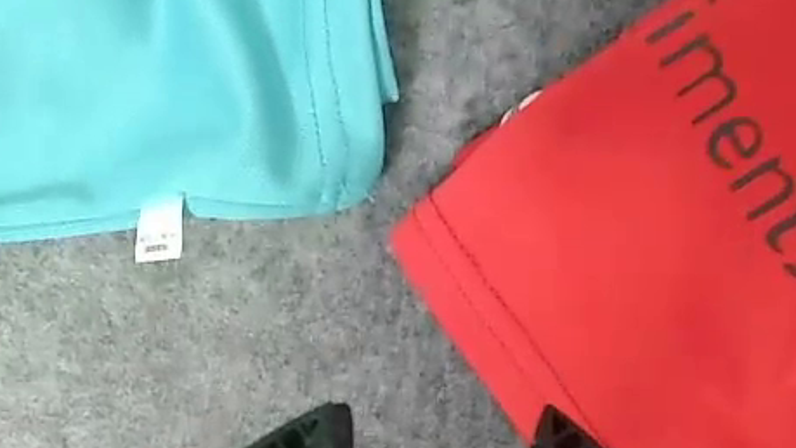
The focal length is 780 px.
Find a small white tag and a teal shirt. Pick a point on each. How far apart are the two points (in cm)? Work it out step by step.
Small white tag: pixel (160, 221), depth ≈ 21.7 cm
Teal shirt: pixel (65, 56), depth ≈ 19.5 cm
Difference across the image ≈ 4.2 cm
Depth difference = 21.7 - 19.5 = 2.2 cm
Straight-line distance = √(difference across the image² + depth difference²) = √(4.2² + 2.2²) = 4.7 cm
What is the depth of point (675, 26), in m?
0.177
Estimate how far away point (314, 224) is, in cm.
22.9
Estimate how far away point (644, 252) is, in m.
0.193
